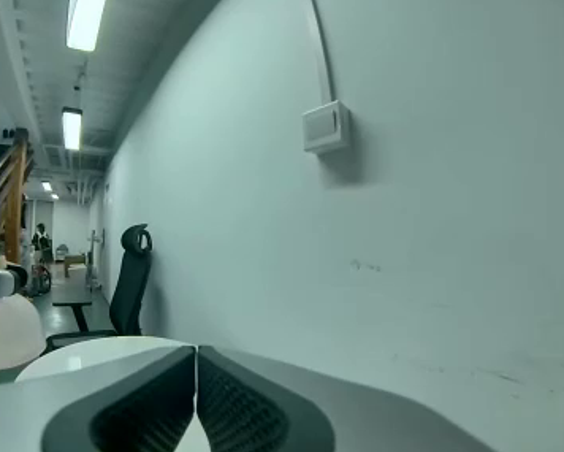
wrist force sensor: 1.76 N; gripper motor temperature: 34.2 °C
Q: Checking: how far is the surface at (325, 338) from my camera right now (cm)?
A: 48.6 centimeters
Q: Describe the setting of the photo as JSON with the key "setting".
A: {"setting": "a long indoor workspace, like an office or lab"}
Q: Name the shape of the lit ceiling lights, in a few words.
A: Long rectangles
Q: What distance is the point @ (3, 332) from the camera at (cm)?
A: 10.1 centimeters
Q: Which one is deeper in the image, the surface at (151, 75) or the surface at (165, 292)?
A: The surface at (151, 75)
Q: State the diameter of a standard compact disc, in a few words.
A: 12 centimetres
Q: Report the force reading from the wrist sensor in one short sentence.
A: The wrist force sensor reads 1.76 N.
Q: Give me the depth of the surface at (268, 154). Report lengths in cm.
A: 62.8 centimeters
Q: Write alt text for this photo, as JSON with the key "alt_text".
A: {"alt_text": "View past a gripper's two dark fingertips toward a long pale wall with a switch box, a black office chair and ceiling lights"}
